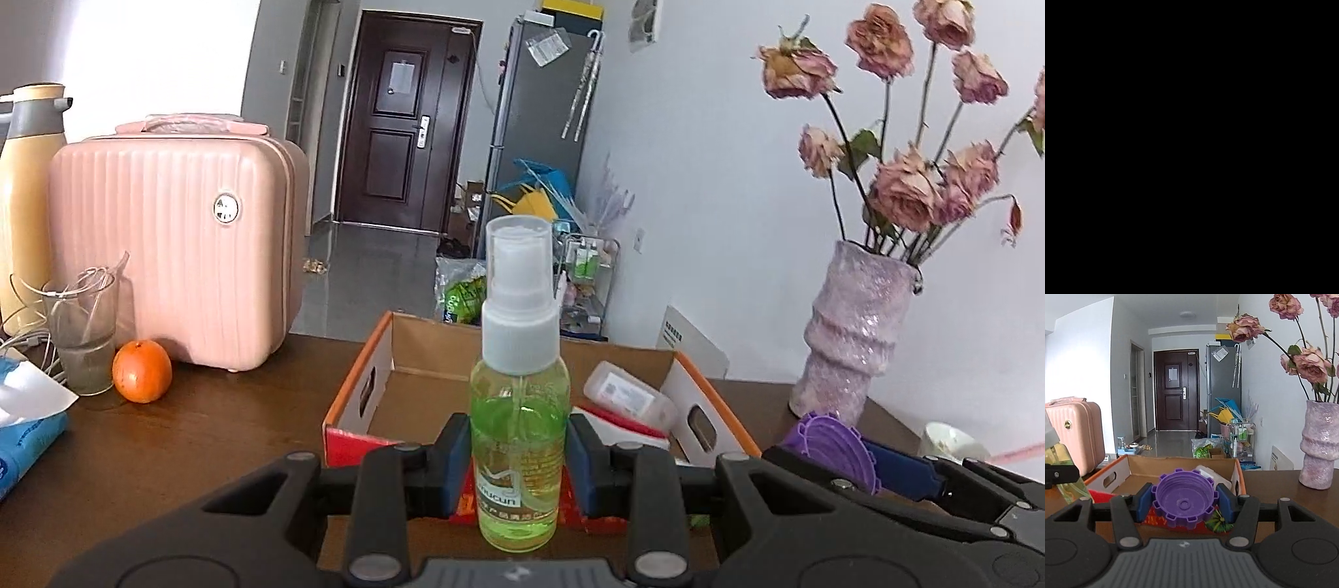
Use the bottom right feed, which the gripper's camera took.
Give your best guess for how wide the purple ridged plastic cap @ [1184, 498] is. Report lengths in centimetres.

4.3

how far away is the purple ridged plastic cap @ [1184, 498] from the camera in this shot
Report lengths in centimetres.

13.5

